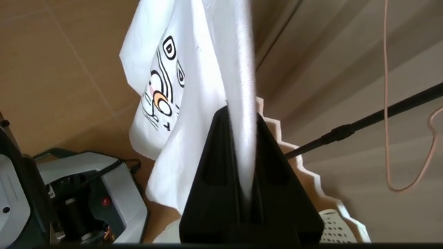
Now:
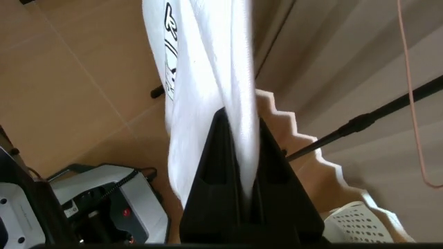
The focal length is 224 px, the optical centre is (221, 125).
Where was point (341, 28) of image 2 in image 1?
[332, 44]
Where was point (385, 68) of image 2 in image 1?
[368, 86]
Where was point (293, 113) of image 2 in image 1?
[278, 121]
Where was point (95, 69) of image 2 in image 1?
[87, 55]
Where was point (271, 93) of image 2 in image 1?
[261, 100]
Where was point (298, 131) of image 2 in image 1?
[282, 139]
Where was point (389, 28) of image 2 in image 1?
[374, 50]
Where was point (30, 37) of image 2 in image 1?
[21, 14]
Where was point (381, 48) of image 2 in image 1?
[366, 67]
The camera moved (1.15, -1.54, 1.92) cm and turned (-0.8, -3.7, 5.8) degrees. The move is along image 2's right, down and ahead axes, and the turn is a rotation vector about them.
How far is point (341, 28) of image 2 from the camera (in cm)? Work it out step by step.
Match in image 1: (332, 44)
Lens distortion: small
With the camera's turn undone = (332, 44) rotated by (0.8, 3.7, -5.8) degrees = (342, 26)
Parallax in y = 26 - 28 = -2 px, too small to triangulate
Depth ≈ 78.1 cm
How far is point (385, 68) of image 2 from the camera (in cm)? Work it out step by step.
Match in image 1: (368, 86)
Lens distortion: small
With the camera's turn undone = (368, 86) rotated by (0.8, 3.7, -5.8) degrees = (385, 65)
Parallax in y = 65 - 68 = -3 px, too small to triangulate
Depth ≈ 77.5 cm
